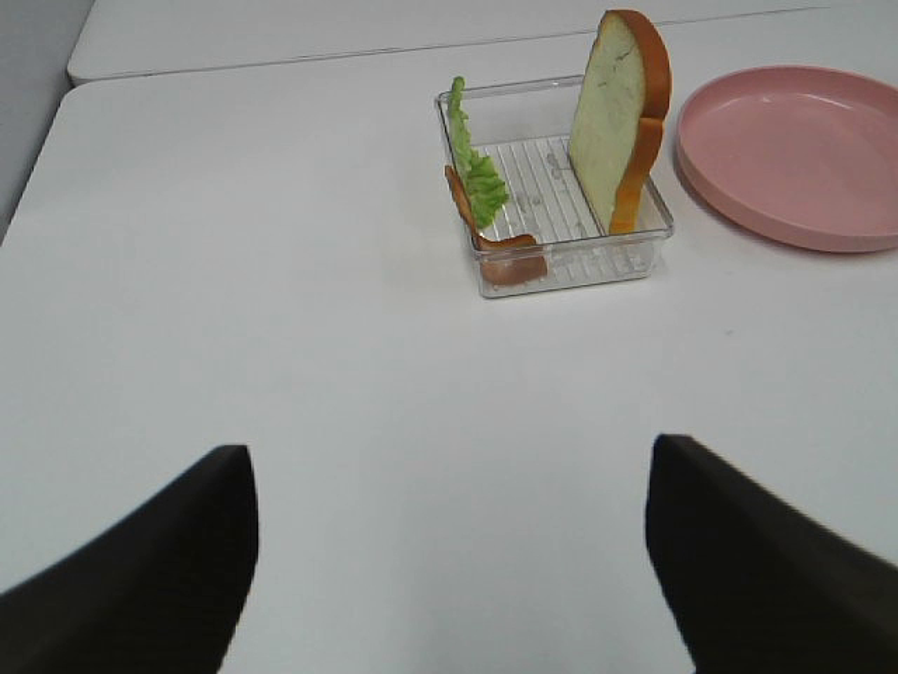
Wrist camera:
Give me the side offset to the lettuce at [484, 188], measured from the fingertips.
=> 0.036 meters right
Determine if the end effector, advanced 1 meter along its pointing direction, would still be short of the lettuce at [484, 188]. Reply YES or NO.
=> NO
